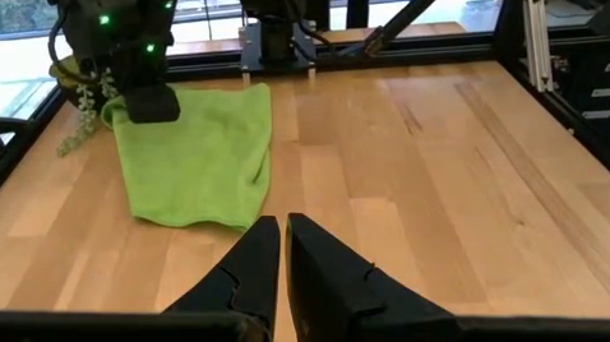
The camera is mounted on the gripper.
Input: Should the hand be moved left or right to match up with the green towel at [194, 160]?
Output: left
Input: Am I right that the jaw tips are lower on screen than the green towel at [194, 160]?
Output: yes
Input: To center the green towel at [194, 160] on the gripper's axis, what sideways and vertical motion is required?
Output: 7.2 centimetres left; 11.1 centimetres down
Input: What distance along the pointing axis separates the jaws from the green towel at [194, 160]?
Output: 37.2 centimetres
